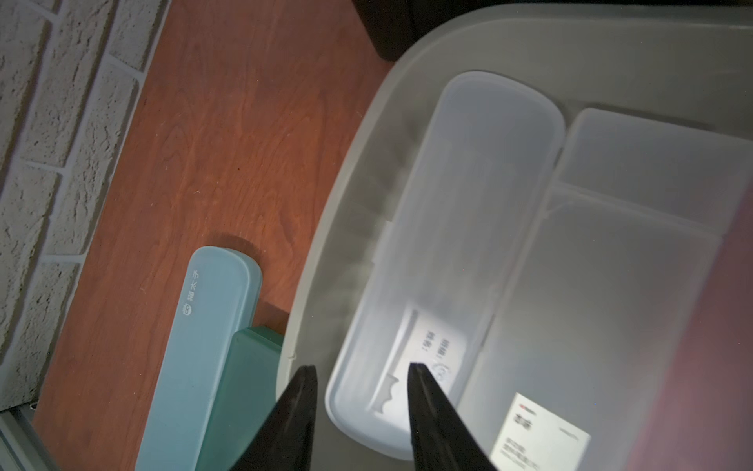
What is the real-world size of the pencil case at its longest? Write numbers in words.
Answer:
Twenty-two centimetres.
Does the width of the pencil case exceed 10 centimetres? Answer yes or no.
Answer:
No.
